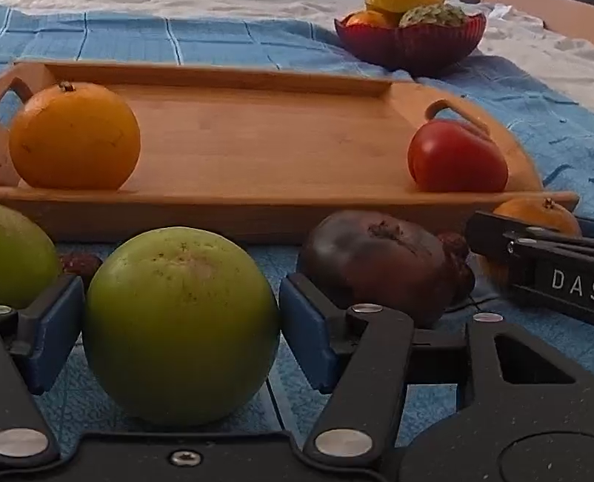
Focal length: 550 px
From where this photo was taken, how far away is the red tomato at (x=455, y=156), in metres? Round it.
Somewhere near 0.31 m.

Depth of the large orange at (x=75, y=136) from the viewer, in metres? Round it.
Its depth is about 0.23 m.

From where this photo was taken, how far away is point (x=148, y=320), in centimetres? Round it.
Its depth is about 13 cm.

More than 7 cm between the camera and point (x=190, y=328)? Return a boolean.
true

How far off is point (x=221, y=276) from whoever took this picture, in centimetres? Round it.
Close to 13 cm.

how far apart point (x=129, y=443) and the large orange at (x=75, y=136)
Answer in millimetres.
202 mm or so.

